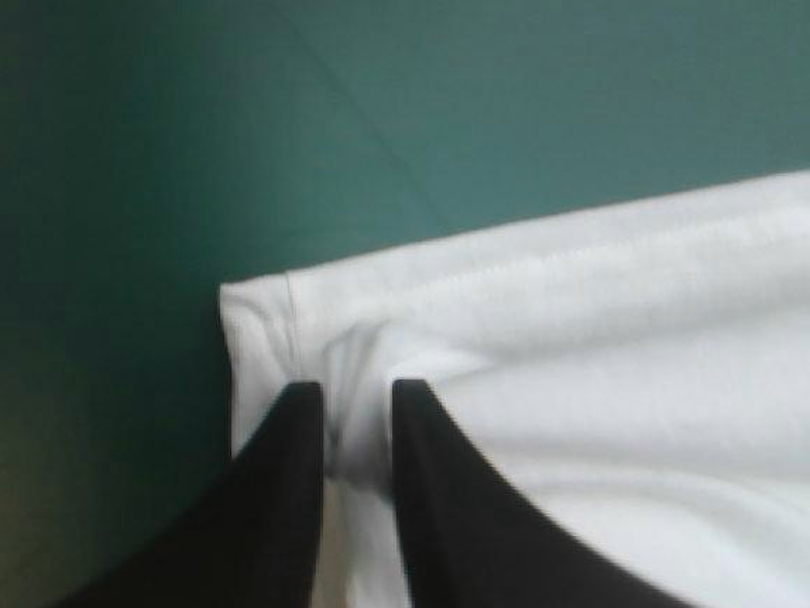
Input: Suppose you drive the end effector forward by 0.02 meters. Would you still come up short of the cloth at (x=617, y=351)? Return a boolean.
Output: true
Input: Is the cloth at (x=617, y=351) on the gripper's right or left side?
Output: right
